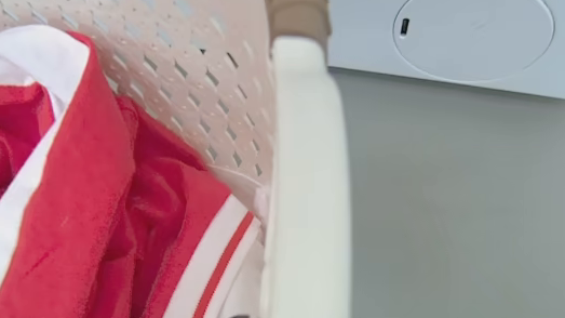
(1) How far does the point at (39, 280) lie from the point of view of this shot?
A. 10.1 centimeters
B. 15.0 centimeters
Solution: B.
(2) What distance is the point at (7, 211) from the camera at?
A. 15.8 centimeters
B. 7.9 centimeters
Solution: A.
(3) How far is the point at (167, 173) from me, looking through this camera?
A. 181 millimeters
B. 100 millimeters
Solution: A.
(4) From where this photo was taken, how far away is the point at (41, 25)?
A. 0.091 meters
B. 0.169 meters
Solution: B.
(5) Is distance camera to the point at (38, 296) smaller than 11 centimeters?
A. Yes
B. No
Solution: B.
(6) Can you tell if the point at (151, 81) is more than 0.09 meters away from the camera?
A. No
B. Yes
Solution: B.
